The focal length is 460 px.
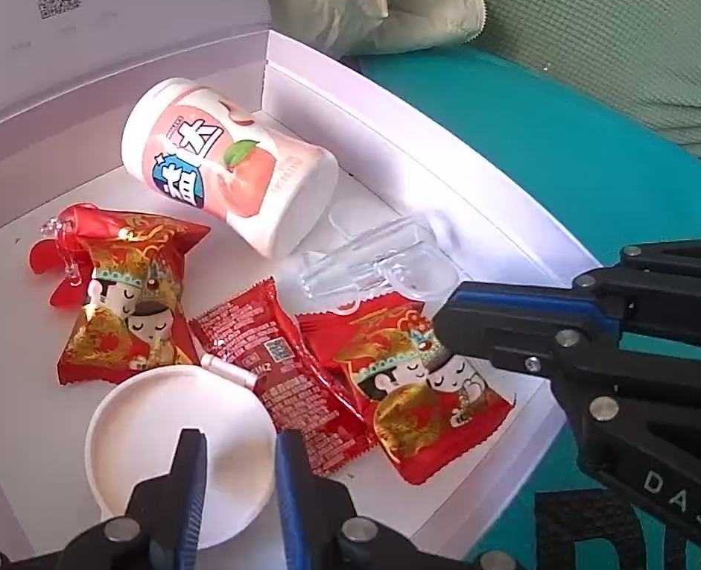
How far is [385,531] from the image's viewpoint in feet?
0.248

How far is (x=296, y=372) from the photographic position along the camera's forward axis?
15.9 centimetres

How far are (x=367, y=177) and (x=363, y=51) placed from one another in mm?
156

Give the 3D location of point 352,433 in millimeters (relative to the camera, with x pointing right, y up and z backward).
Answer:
(2, -50, -149)

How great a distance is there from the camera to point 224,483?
0.384ft

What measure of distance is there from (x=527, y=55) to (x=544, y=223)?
0.406m

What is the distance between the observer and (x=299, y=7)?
0.236 m

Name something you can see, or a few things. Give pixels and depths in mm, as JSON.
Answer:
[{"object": "plain red printed sachet", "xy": [278, 384], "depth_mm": 154}]

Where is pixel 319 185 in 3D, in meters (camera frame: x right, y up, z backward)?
(-0.011, 0.038, -0.175)

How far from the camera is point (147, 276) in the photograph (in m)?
0.140

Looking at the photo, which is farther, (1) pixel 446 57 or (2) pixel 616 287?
(1) pixel 446 57

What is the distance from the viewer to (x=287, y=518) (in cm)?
8.5

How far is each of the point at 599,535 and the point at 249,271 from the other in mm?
198

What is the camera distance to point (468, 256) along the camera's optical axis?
0.692ft

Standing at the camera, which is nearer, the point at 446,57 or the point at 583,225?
the point at 583,225

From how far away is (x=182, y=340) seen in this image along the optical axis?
0.501 ft

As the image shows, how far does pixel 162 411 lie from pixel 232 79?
0.596ft
